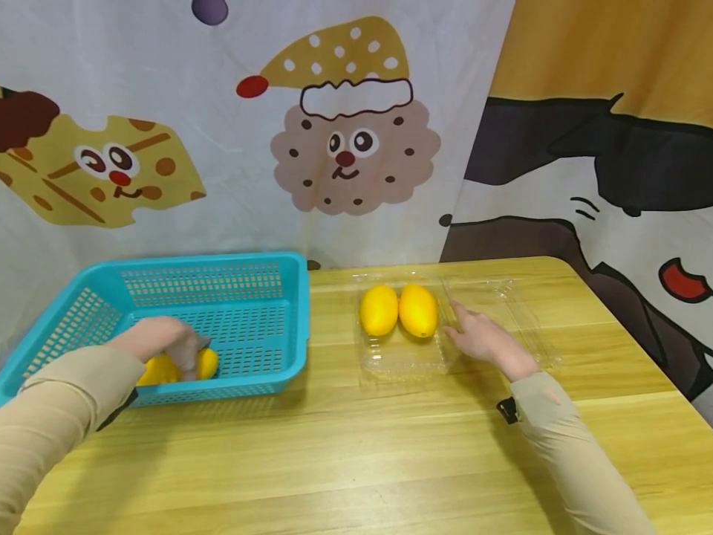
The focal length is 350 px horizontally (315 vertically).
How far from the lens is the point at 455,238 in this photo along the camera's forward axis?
0.694 metres

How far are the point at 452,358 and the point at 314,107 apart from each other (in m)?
0.451

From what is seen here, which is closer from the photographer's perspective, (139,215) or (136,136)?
(136,136)

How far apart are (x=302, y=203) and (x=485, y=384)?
0.423 m

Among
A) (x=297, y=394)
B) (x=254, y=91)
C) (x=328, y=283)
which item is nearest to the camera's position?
(x=254, y=91)

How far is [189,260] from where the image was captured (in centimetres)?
58.3

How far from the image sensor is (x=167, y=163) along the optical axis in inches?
20.28

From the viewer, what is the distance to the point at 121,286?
587mm

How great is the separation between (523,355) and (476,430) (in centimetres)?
13.8

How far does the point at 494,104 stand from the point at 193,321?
0.612m

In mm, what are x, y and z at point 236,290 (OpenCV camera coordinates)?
(-211, 44, 620)

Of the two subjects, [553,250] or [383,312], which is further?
[553,250]

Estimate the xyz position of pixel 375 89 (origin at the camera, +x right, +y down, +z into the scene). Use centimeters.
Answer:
(2.6, -26.2, 46.3)

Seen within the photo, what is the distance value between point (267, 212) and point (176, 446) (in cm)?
39.2

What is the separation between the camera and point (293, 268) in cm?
57.3

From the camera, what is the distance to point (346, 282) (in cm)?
68.6

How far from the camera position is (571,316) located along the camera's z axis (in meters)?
0.619

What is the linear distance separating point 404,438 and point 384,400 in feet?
0.201

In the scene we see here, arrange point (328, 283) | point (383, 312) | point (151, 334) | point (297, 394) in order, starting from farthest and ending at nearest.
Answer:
point (328, 283) > point (383, 312) > point (297, 394) > point (151, 334)

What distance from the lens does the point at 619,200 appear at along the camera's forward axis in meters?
0.576

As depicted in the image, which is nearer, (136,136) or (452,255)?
(136,136)

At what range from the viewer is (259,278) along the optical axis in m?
0.613

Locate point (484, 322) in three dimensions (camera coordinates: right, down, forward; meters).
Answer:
(0.178, 0.084, 0.475)
